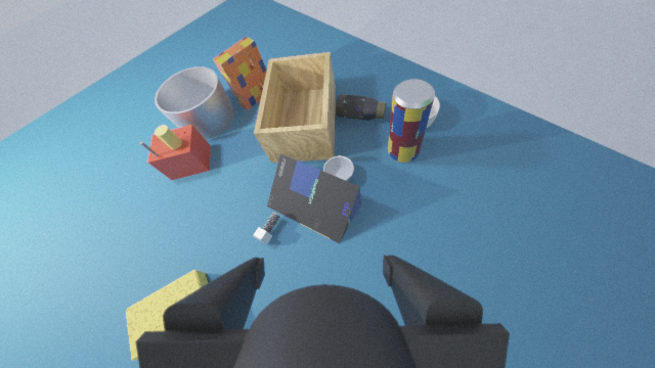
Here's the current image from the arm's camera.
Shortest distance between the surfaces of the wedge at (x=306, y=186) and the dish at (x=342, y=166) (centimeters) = 0.6
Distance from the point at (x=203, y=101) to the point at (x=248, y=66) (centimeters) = 11.0
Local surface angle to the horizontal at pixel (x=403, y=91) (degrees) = 1
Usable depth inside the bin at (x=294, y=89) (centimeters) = 7.6
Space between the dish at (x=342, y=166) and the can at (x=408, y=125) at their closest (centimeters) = 6.7
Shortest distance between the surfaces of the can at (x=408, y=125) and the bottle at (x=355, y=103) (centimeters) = 4.4
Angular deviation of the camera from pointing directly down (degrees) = 30
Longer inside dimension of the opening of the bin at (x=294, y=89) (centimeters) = 16.3
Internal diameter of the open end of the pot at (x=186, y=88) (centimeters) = 11.6
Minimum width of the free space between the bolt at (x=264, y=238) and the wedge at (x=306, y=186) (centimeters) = 0.9
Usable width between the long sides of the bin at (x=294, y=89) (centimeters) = 10.0
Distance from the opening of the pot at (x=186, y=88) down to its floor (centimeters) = 8.1
